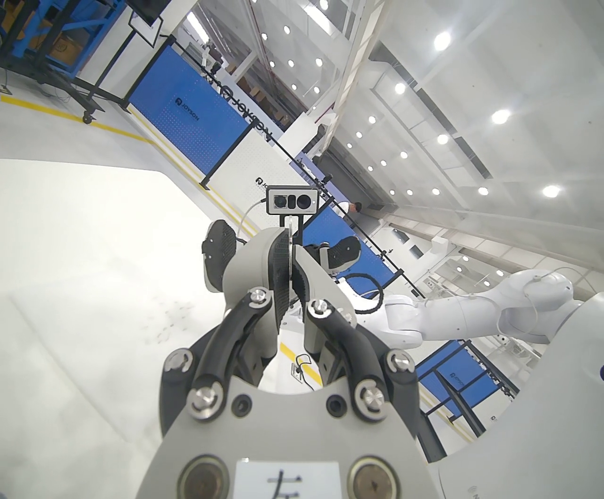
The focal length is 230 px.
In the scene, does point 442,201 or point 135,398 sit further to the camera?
point 442,201

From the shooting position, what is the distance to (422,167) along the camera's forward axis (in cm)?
704.4

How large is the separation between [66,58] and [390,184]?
800.2 cm

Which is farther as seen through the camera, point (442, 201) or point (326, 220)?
point (442, 201)

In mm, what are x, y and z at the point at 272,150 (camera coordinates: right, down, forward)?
(-277, -1321, 2985)

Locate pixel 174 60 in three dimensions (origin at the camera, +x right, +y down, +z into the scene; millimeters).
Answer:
(-1462, -2334, 2628)

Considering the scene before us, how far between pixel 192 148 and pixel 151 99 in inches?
30.43

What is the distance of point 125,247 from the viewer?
383mm

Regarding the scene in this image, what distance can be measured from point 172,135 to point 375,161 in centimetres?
646.4

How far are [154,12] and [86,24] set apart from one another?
0.592 m

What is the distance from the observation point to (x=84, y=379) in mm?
217

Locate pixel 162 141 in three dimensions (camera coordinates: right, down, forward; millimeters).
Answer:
(-1786, -1472, 3002)

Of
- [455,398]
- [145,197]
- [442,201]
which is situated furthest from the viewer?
[442,201]

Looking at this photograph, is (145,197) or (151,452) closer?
(151,452)

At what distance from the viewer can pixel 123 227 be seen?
0.414 meters

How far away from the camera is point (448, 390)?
1660 millimetres

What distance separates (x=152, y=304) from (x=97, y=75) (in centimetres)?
333.5

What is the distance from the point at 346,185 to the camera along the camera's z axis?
8203 millimetres

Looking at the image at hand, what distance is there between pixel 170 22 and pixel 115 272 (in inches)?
142.56

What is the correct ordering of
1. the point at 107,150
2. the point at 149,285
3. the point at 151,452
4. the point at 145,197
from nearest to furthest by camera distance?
the point at 151,452, the point at 149,285, the point at 145,197, the point at 107,150

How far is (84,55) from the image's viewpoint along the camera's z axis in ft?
5.917

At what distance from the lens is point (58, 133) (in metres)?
1.512

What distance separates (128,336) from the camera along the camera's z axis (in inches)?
11.20
